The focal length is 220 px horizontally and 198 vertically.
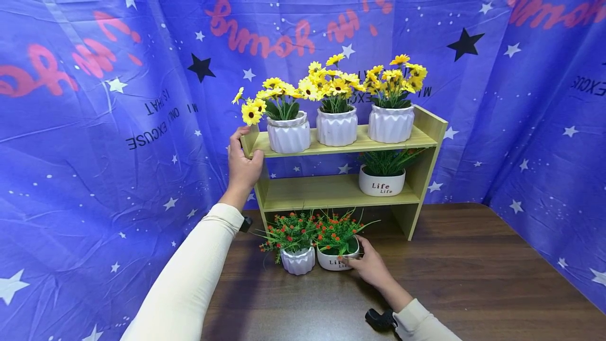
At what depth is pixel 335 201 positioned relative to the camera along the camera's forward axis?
569 mm

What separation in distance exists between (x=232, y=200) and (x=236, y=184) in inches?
1.56

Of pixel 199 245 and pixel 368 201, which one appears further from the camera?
pixel 368 201

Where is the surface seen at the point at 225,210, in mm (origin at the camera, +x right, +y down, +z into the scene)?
(-132, 76, 378)

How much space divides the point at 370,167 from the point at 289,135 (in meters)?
0.255

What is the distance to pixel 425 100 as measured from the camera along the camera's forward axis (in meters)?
0.579

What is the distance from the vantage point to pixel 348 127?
456mm

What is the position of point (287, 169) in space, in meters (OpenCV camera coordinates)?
(-0.047, -0.003, 0.692)

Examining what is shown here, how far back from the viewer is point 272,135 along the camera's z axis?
0.450 metres

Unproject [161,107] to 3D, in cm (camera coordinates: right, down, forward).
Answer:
(-32.3, -16.1, 50.8)

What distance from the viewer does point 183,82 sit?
0.582 meters

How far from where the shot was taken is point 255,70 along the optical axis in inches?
20.34

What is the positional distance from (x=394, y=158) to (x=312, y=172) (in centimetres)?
25.4

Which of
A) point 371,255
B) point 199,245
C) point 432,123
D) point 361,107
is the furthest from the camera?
point 361,107

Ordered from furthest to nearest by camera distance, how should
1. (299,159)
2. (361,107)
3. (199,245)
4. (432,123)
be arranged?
(299,159) > (361,107) > (432,123) > (199,245)

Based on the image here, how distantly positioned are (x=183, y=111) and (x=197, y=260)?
47.5 cm

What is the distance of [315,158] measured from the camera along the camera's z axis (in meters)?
0.666

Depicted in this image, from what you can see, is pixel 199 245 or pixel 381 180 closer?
pixel 199 245

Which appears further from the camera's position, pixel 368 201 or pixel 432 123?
pixel 368 201

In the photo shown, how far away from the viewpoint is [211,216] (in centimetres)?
37.3

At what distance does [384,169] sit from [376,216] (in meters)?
0.254

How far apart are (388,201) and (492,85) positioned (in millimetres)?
408

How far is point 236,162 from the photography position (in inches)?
17.21
